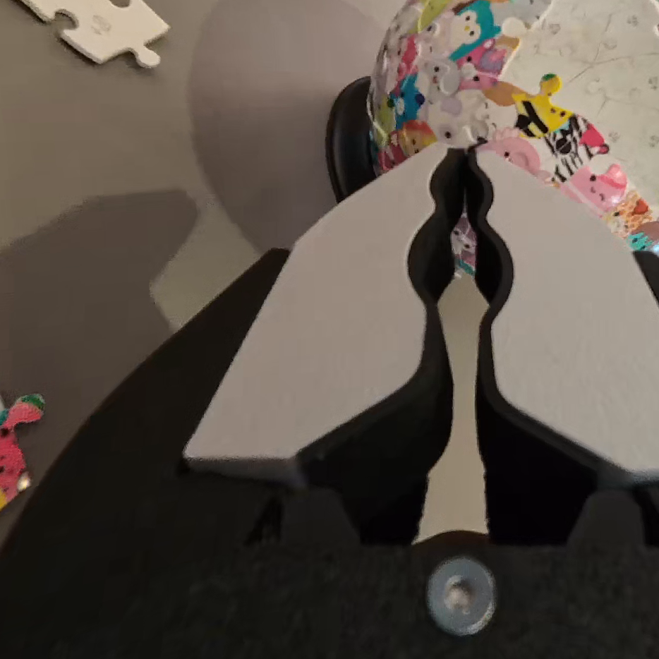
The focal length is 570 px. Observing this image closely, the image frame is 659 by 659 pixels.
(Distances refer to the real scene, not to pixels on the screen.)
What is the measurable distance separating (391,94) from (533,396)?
0.116 m

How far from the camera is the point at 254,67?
190 mm

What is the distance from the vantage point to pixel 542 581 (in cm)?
5.3

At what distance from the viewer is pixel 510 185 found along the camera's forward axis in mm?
102

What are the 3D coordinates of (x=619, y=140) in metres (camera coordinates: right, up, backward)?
(0.074, 0.048, -0.127)

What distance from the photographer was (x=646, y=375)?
69mm

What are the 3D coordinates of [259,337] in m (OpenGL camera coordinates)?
(-0.008, 0.000, -0.085)

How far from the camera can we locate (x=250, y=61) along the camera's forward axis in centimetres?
18.9

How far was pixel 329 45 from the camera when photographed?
0.704ft

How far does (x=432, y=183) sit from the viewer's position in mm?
105

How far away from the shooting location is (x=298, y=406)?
75 millimetres

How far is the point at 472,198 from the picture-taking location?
0.366ft

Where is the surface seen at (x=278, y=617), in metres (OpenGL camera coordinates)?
(-0.003, -0.023, -0.056)
